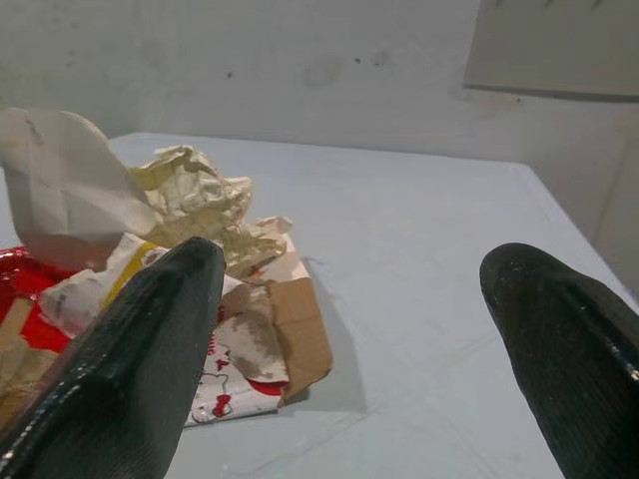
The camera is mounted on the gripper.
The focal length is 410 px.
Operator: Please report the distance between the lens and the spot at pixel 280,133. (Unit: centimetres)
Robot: ~84.9 centimetres.
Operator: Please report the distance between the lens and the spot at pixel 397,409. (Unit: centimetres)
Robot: ~21.3 centimetres.
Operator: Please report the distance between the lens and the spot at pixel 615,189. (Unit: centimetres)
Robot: ~78.6 centimetres.
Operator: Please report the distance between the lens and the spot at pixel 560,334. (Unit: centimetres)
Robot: ~7.2 centimetres.
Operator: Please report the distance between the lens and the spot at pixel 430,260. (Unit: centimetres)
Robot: ~36.5 centimetres.
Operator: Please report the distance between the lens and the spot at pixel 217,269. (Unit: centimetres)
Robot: ~9.7 centimetres.
